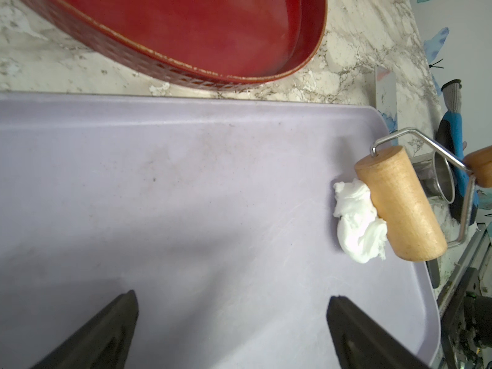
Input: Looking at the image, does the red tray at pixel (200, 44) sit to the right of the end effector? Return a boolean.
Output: false
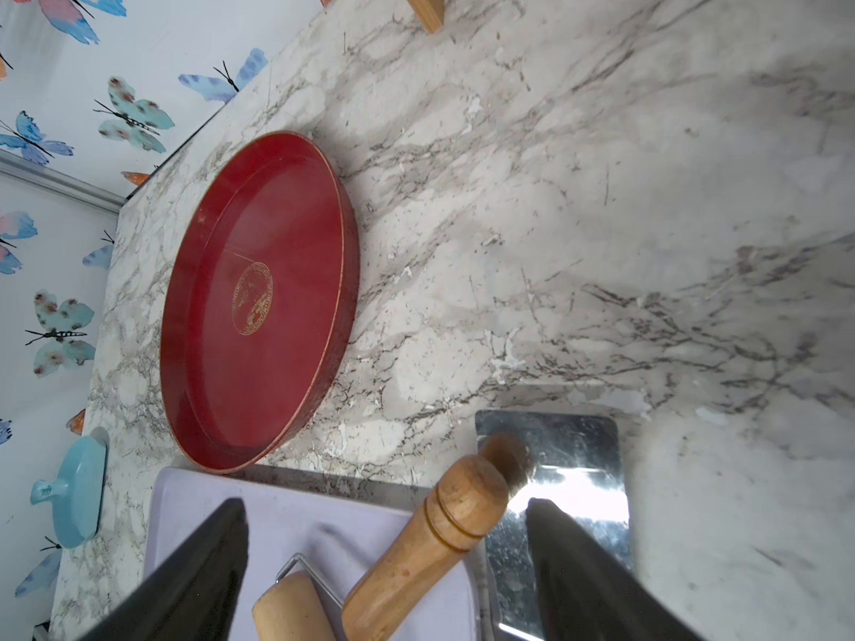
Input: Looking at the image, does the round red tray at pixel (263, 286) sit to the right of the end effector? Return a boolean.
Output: false
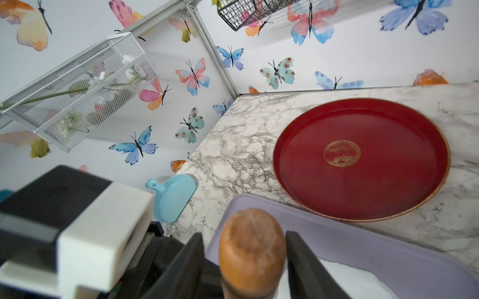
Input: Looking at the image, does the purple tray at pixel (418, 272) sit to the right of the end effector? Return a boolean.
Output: true
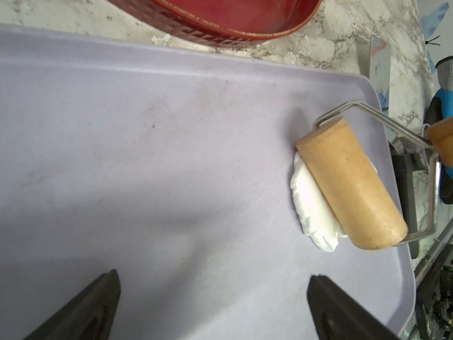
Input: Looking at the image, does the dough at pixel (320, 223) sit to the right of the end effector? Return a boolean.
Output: true
